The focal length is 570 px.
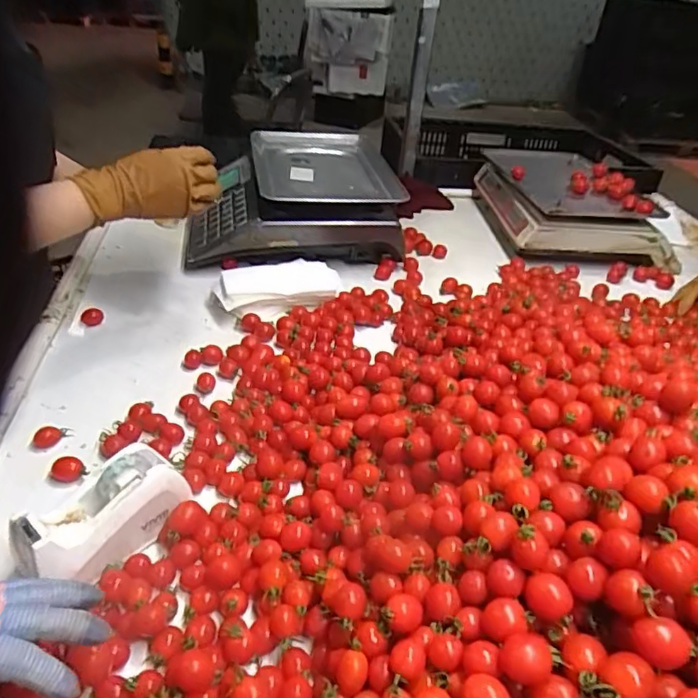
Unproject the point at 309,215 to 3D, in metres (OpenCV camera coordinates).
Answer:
(-0.061, -0.207, 0.881)

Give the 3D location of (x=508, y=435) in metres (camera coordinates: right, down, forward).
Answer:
(0.142, 0.077, 0.506)

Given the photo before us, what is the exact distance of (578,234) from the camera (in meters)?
0.998

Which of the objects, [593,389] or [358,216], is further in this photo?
[358,216]

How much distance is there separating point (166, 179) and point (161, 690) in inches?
20.35

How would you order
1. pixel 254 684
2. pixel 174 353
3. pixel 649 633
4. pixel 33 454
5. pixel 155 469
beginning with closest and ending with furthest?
pixel 649 633 < pixel 254 684 < pixel 155 469 < pixel 33 454 < pixel 174 353

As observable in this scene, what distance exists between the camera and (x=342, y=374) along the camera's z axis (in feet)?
2.219

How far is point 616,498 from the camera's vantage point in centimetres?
40.1

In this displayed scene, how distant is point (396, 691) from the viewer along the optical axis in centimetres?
36.9

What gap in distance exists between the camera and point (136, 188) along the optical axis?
640 mm

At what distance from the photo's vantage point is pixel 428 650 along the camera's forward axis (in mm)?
382

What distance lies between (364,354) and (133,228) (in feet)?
1.713

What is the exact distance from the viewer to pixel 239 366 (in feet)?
2.341

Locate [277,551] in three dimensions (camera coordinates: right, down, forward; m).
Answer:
(-0.061, 0.171, 0.482)

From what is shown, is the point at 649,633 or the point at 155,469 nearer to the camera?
the point at 649,633

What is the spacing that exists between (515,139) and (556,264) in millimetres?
684

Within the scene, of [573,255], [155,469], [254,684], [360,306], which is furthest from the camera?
[573,255]

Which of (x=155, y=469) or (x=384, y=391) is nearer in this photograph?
(x=155, y=469)

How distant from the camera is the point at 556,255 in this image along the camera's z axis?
1022mm

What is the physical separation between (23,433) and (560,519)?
537 mm

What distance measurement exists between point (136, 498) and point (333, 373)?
27.6 centimetres

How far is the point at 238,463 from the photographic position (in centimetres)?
60.1

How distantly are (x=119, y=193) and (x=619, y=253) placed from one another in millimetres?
836
